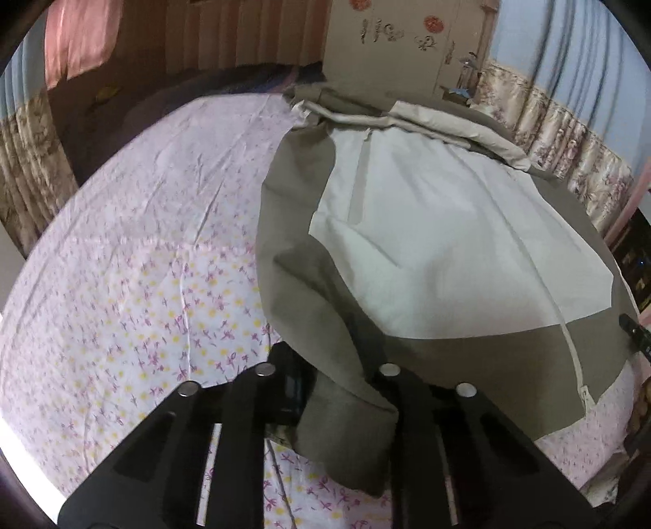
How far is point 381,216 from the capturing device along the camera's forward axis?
0.204 m

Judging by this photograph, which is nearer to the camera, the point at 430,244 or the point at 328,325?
the point at 328,325

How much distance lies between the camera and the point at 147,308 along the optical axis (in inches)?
5.17

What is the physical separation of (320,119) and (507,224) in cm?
28.4

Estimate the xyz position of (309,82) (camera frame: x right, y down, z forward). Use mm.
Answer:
(-121, -1348, 1550)

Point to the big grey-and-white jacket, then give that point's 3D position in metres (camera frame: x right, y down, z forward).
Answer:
(440, 243), at (0.094, -0.014, 0.193)

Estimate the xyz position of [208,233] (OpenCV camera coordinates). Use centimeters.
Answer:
(-9.1, -2.2, 17.9)

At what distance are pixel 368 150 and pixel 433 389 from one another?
0.940 ft

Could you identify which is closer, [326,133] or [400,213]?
[400,213]

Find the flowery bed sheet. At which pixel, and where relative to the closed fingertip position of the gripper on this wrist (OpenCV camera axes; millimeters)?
[134,260], offset (-147, -36, 22)

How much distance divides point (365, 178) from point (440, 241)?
98 millimetres

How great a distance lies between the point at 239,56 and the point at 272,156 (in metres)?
3.279

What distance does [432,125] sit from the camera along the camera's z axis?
1.085 ft

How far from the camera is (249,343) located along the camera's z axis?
0.130m

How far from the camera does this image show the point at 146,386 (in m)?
0.100

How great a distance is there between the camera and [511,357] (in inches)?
4.83

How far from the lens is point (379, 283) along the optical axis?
0.157 meters

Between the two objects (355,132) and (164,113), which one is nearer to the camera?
(355,132)

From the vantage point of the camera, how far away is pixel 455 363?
0.124 meters
